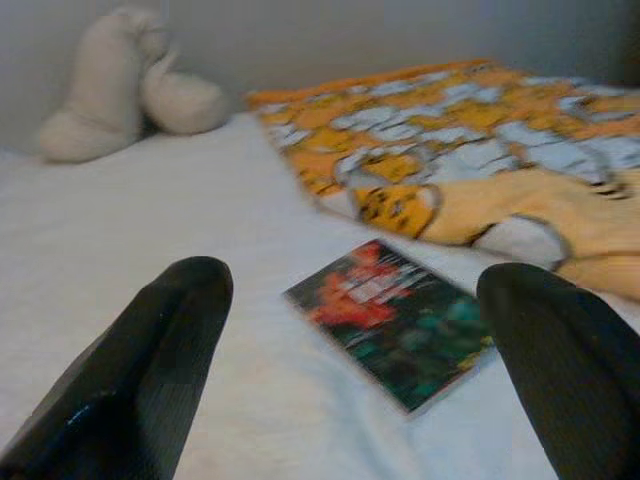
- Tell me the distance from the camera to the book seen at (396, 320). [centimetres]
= 38.5
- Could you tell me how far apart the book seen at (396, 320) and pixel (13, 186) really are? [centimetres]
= 93.4
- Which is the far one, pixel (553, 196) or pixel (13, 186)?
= pixel (13, 186)
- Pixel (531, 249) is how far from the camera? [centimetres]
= 42.3
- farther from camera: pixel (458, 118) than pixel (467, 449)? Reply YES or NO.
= YES
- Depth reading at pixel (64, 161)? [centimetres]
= 95.7
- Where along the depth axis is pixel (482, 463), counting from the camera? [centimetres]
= 27.4
